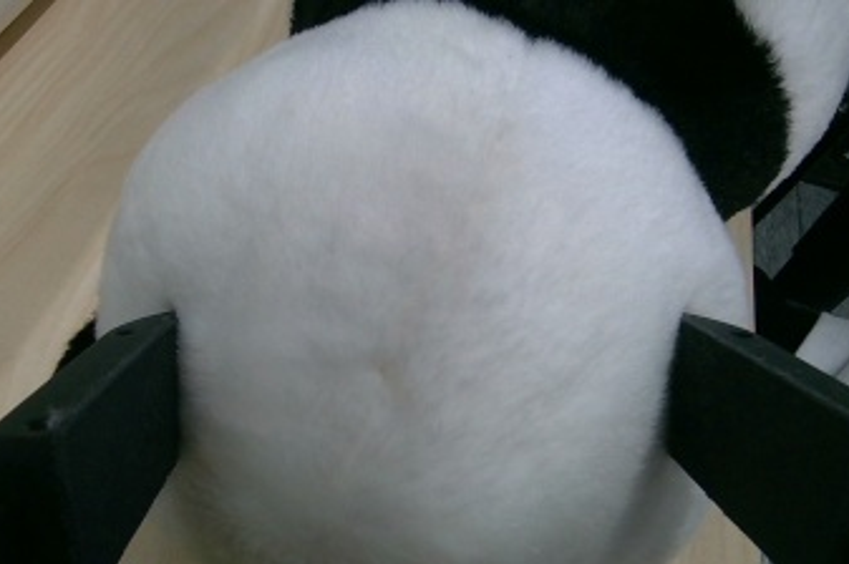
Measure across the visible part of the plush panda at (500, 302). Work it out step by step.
Real size: about 10.6 cm
Endpoints: (102, 302), (746, 302)
Size in pixels = 746 - 102 = 644 px
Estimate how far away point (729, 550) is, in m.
0.16
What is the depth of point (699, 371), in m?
0.07
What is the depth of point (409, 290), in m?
0.07
